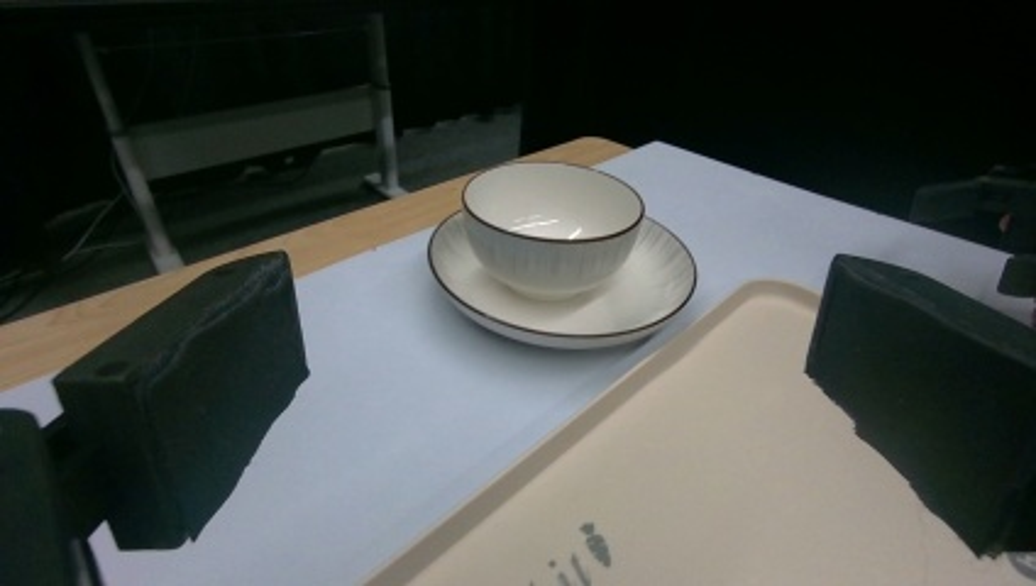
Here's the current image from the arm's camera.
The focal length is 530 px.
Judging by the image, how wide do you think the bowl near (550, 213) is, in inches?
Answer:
roughly 4.0 inches
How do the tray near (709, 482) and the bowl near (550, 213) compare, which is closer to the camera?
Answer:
the tray
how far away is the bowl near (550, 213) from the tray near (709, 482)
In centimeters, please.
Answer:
roughly 21.2 centimeters
